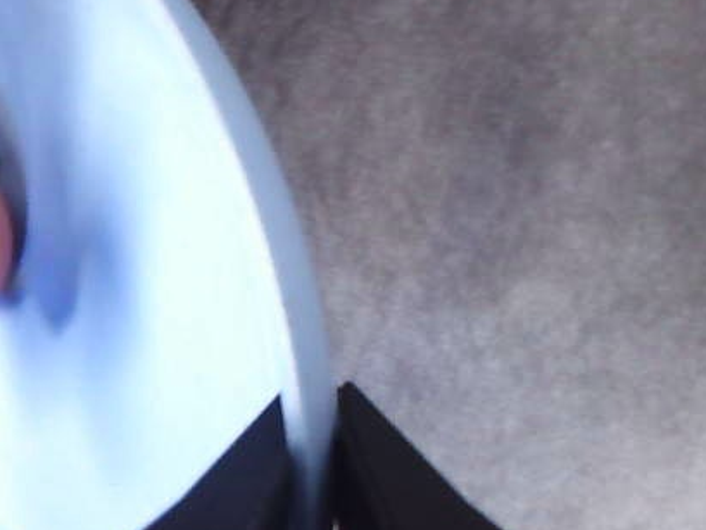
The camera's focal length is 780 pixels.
- Distance (the point at x=497, y=142, the point at x=535, y=223) (mm): 26
- Distance (the point at x=503, y=189, the point at x=327, y=173) (mm): 62
- Distance (the point at x=558, y=123, the point at x=439, y=429) (mm): 95
- the point at x=327, y=173 depth estimate (mm): 258
- the point at x=439, y=429 camera depth (mm): 236
- camera range to the point at x=558, y=123 (mm): 214
- depth to the point at x=520, y=35 (mm): 220
- the point at x=503, y=189 range from camera (mm): 223
